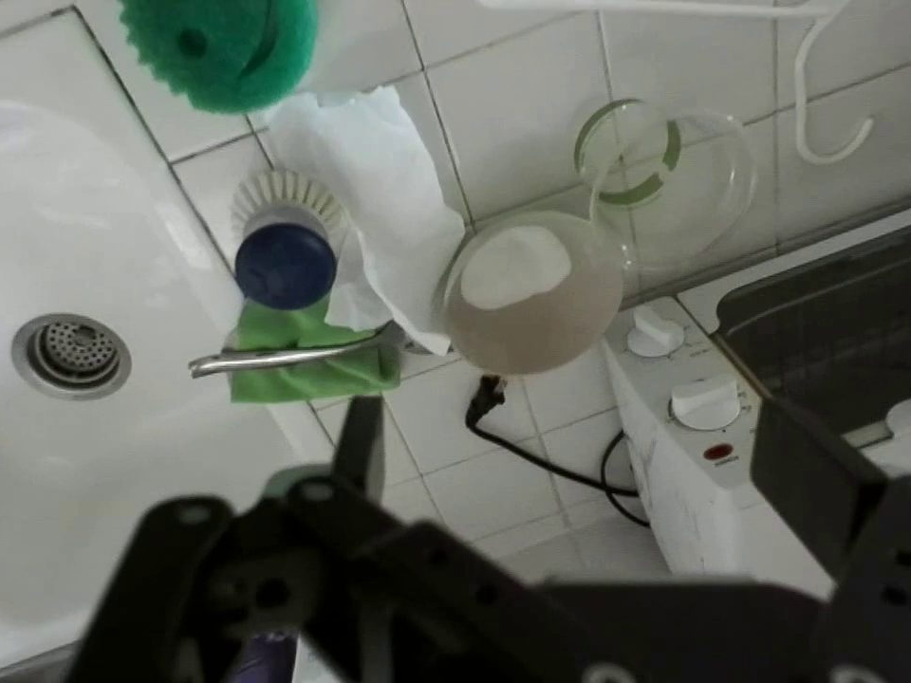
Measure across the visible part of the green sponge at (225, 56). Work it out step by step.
Real size ≈ 8.9 cm
Opposite edges: (139, 56), (310, 56)
Size in pixels = 310 - 139 = 171 px
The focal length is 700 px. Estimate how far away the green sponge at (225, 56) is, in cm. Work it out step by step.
Depth = focal length * real size / size in pixels = 700 * 8.9 / 171 = 36.4 cm
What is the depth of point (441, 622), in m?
0.081
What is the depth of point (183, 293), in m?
0.704
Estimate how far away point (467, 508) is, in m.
0.663
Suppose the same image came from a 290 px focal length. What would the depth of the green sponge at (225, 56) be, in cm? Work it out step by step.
Depth = focal length * real size / size in pixels = 290 * 8.9 / 171 = 15.1 cm
